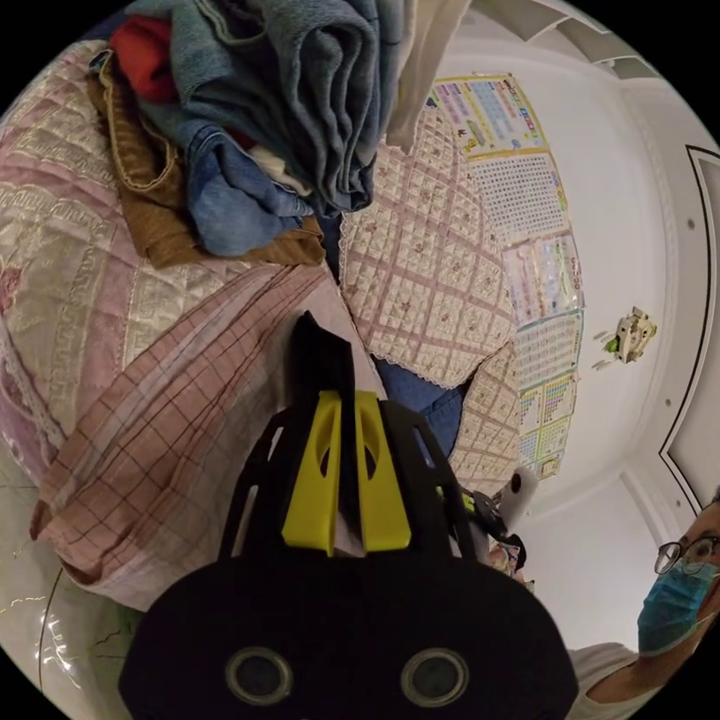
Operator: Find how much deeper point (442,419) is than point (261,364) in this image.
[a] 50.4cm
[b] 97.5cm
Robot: [b]
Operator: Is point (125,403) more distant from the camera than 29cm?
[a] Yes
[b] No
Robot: [b]
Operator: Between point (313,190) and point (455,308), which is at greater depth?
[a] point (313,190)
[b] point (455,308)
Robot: [b]
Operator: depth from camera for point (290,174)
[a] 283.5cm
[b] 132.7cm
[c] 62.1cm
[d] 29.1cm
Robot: [d]
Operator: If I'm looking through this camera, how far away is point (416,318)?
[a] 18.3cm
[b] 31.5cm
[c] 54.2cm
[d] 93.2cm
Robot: [d]
